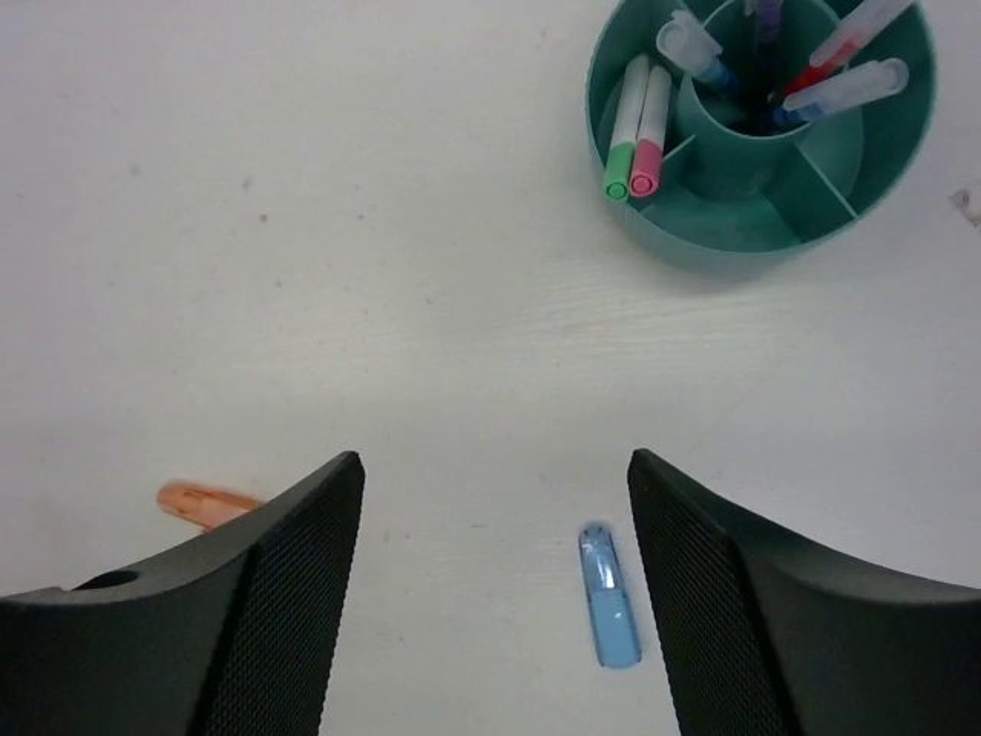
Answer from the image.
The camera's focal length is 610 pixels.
**Width of the light-blue highlighter seen at 612,615 please. Give it in centimeters. Leave out the unit.**
2.4

**The light-blue highlighter seen at 612,615: how long in centimeters? Leave out the unit.**
8.9

**Okay, the red-capped marker seen at 647,160 versus the teal organizer seen at 721,236: which one's closer to the camera?**
red-capped marker

